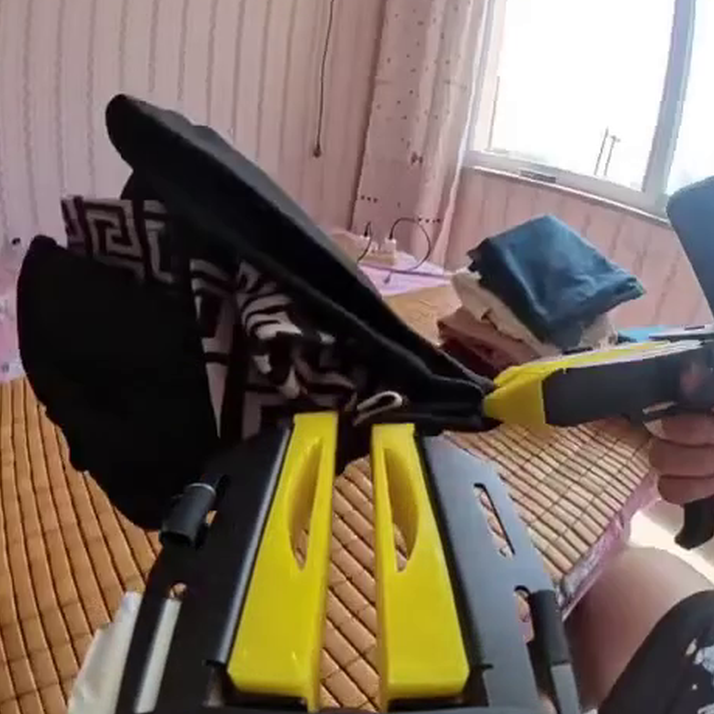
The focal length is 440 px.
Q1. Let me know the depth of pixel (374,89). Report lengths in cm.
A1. 275.5 cm

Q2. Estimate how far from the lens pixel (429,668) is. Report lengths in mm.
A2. 57 mm

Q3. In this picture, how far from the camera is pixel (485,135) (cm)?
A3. 248.9 cm

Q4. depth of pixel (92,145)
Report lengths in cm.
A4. 188.3 cm

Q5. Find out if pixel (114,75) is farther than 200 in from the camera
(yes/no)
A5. no

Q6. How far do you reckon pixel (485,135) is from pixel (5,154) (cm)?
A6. 264.7 cm

